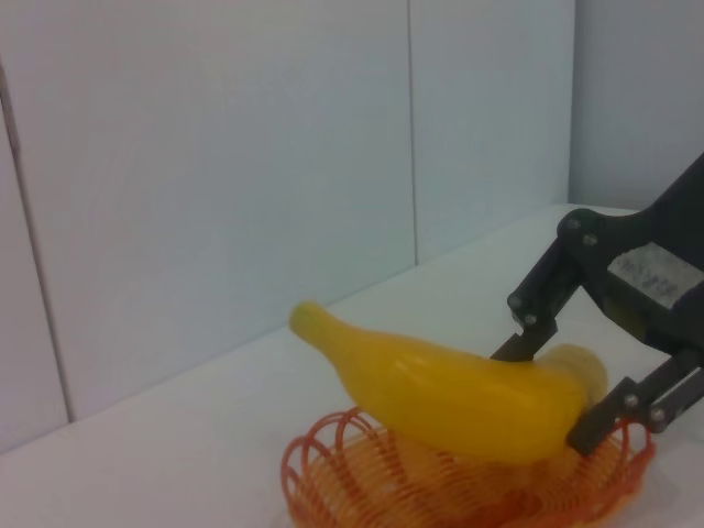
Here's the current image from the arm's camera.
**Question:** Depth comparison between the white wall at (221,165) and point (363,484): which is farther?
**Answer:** The white wall at (221,165)

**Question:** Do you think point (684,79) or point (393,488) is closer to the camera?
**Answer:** Point (393,488)

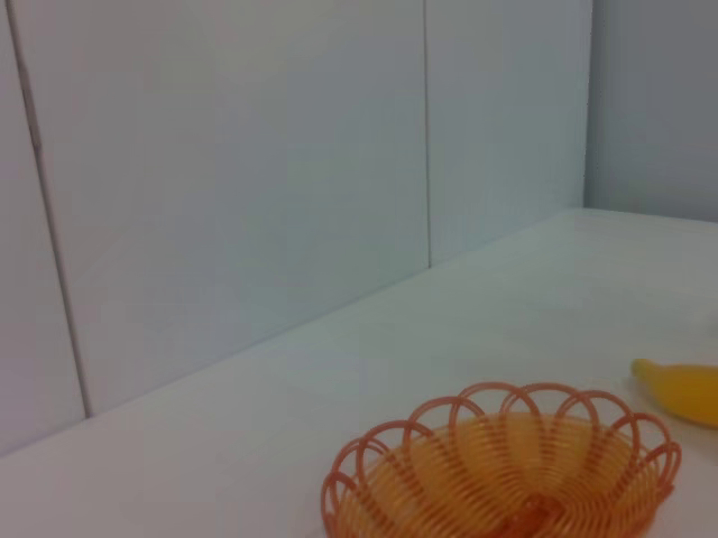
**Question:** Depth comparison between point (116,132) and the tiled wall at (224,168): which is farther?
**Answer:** The tiled wall at (224,168)

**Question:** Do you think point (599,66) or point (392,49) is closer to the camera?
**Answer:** Point (392,49)

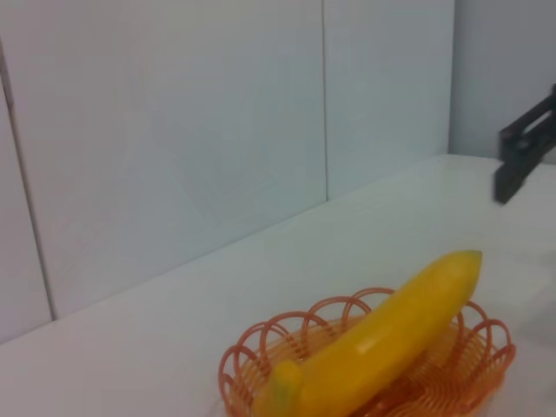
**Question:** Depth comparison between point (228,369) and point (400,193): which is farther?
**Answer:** Point (400,193)

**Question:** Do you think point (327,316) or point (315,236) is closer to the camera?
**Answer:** Point (327,316)

